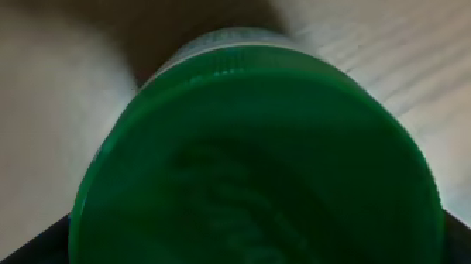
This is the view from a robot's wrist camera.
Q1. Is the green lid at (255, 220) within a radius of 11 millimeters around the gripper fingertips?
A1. nope

